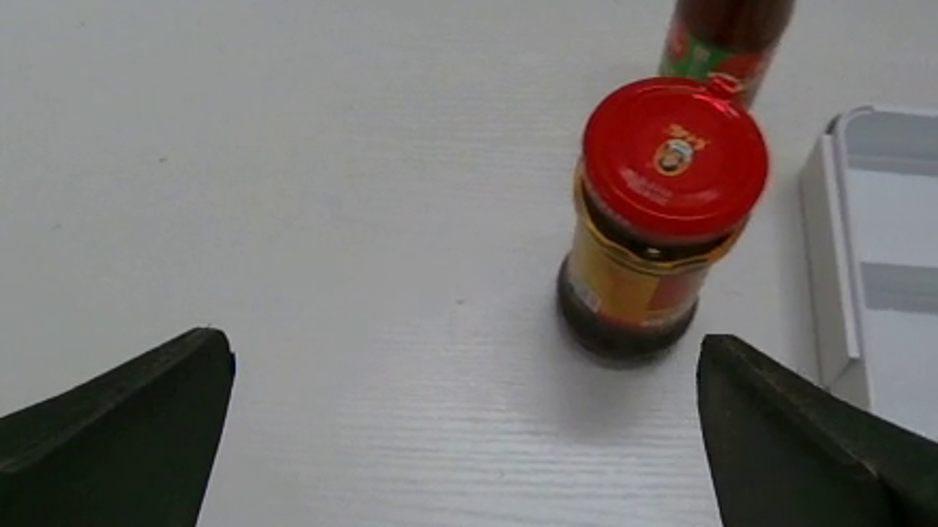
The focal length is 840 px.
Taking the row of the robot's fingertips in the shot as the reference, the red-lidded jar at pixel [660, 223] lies above it.
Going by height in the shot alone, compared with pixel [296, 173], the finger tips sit lower.
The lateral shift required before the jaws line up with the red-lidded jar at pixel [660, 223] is 6.1cm right.
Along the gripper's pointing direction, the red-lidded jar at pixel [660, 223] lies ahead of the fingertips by 10.4cm.
